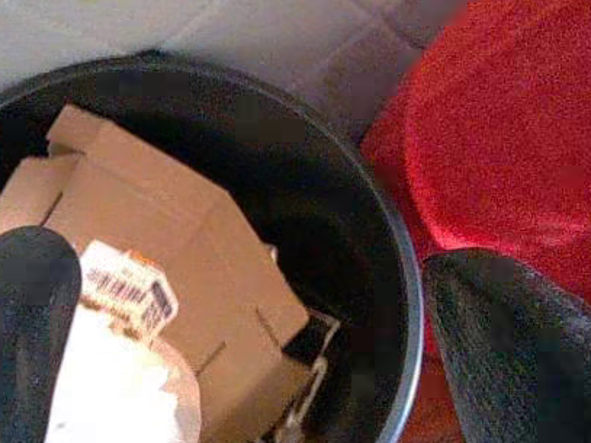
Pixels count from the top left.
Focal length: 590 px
How distant is the black waste bin located at (x=381, y=252) from the barcode label located at (x=135, y=295)? [cm]
19.8 centimetres
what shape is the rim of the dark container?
The rim is round.
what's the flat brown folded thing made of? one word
Cardboard
Is the barcode label located at (x=135, y=295) more than 20 centimetres from where the picture was taken?
Yes
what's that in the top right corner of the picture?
It's a bright red, soft-looking piece of fabric.
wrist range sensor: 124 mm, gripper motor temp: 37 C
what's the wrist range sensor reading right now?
124 mm
